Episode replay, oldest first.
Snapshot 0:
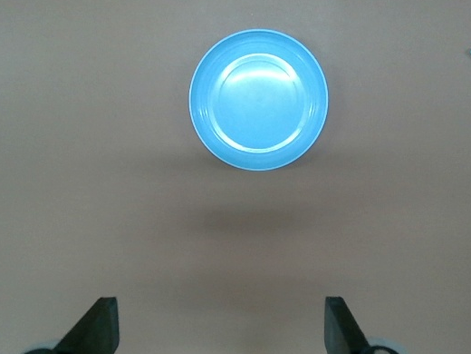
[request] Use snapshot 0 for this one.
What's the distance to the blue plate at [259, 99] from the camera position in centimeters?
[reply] Approximately 51.3 centimetres
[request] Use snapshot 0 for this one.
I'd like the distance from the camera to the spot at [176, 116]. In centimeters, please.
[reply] Approximately 53.1 centimetres
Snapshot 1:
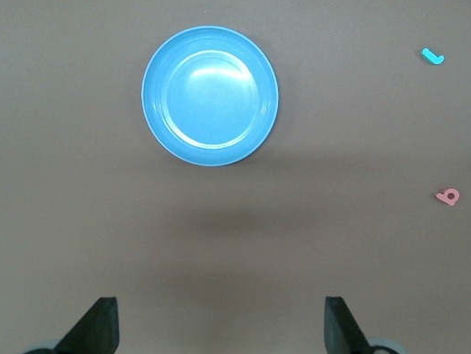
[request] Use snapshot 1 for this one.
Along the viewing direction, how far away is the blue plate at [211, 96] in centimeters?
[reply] Approximately 52.1 centimetres
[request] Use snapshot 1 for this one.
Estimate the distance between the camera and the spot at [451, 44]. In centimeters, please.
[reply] Approximately 48.6 centimetres
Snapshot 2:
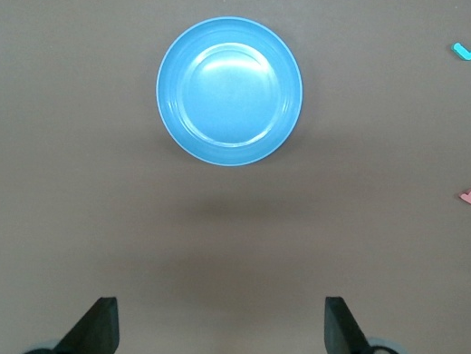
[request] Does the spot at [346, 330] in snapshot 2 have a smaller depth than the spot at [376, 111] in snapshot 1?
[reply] Yes
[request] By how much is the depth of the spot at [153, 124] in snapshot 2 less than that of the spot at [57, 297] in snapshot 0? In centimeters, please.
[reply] 10.4 centimetres
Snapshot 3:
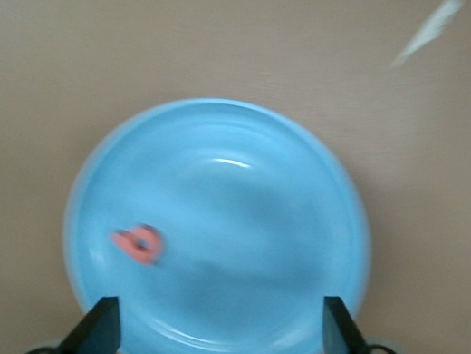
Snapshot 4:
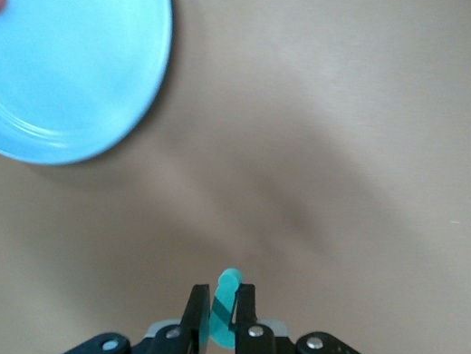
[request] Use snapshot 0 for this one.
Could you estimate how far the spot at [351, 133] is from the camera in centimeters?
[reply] Approximately 52.0 centimetres
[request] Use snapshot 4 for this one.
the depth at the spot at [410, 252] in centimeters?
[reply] Approximately 25.3 centimetres
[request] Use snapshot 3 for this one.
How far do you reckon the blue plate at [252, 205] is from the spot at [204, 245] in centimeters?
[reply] Approximately 4.5 centimetres
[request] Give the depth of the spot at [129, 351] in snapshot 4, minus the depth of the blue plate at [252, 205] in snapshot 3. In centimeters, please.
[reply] -13.1 centimetres
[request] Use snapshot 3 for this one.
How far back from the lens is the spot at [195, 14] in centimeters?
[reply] Approximately 24.0 centimetres
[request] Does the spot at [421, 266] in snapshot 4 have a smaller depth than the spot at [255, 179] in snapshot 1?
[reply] Yes
